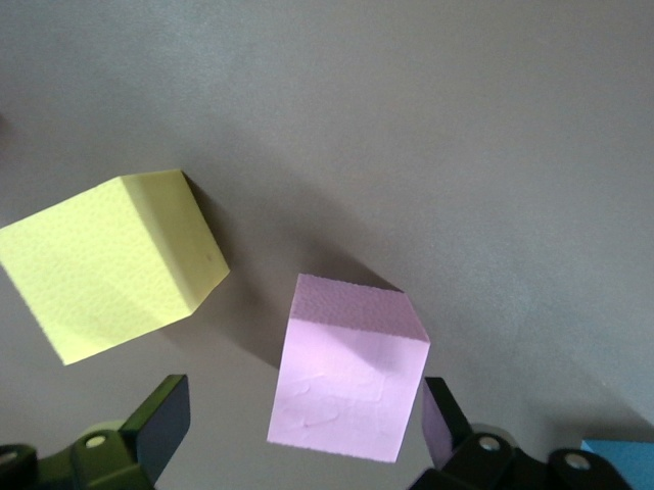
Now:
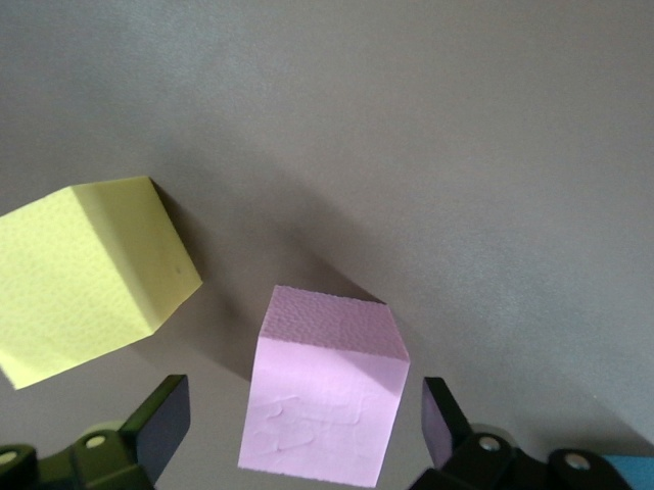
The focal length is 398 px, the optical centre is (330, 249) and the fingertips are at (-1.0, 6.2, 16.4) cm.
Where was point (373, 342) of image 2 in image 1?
[395, 325]
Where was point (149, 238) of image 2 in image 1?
[184, 227]
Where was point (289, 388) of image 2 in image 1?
[316, 367]
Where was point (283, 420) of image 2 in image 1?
[310, 397]
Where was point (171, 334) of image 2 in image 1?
[200, 318]
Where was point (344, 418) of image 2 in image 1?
[367, 396]
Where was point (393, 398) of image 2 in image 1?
[414, 377]
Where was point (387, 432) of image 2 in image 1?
[408, 409]
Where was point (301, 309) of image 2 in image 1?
[326, 295]
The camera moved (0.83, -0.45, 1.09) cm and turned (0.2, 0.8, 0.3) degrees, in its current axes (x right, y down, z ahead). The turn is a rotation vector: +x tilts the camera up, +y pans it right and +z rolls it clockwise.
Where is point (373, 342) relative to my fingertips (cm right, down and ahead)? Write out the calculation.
Match in image 1: (395, 325)
Lens distortion: small
With the camera's turn undone = (395, 325) rotated by (-0.2, -0.8, -0.3) degrees = (390, 326)
Disparity in x = 390 - 373 = 17 px
Pixels from centre = 390 - 330 = 60 px
Depth = (focal length * move right - pixels from centre * move ahead) / disparity = (398 * 0.83 - 60 * 1.09) / 17 = (330.34 - 65.4) / 17 = 264.94 / 17 = 15.6 cm
Right of the camera = (x - centre x) * depth / focal length = (373 - 330) * 15.6 / 398 = 1.7 cm
Down from the camera = (y - centre y) * depth / focal length = (342 - 249) * 15.6 / 398 = 3.6 cm
Offset = (right, down, depth) - fingertips = (1.7, 3.6, 15.6) - (-1.0, 6.2, 16.4) = (2.7, -2.6, -0.8) cm
Between the fingers? no
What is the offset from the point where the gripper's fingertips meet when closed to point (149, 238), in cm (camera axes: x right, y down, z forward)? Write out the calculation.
Match in image 1: (184, 227)
Lens distortion: small
With the camera's turn undone = (184, 227) rotated by (-0.2, -0.8, -0.3) degrees = (178, 229)
Disparity in x = 178 - 149 = 29 px
Pixels from centre = 178 - 330 = -152 px
Depth = (focal length * move right - pixels from centre * move ahead) / disparity = (398 * 0.83 - (-152) * 1.09) / 29 = (330.34 - (-165.68)) / 29 = 496.02 / 29 = 17.1 cm
Right of the camera = (x - centre x) * depth / focal length = (149 - 330) * 17.1 / 398 = -7.8 cm
Down from the camera = (y - centre y) * depth / focal length = (238 - 249) * 17.1 / 398 = -0.5 cm
Offset = (right, down, depth) - fingertips = (-7.8, -0.5, 17.1) - (-1.0, 6.2, 16.4) = (-6.8, -6.7, 0.7) cm
Between the fingers? no
